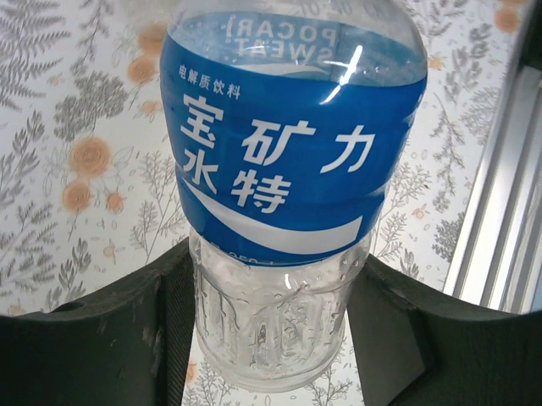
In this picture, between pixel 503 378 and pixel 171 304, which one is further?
pixel 171 304

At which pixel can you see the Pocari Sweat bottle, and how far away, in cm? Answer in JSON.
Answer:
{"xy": [288, 186], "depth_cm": 6.5}

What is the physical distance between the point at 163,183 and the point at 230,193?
0.931 feet

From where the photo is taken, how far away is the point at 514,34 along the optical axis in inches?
14.72

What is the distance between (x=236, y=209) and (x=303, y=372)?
0.266 feet

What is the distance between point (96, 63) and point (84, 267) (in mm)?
214

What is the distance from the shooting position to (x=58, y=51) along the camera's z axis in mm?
349

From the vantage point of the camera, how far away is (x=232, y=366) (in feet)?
0.38

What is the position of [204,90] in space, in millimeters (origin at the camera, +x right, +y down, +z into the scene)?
(-12, -21, 61)

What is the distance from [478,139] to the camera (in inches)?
13.91

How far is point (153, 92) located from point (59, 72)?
0.10m

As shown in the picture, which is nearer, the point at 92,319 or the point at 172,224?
the point at 92,319

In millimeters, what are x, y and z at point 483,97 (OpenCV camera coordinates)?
(237, -117, 361)

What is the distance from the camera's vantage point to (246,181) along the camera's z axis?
65mm

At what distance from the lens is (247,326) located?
9.7 centimetres

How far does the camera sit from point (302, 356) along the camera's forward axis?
112mm

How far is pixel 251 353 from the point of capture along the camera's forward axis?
0.11 meters
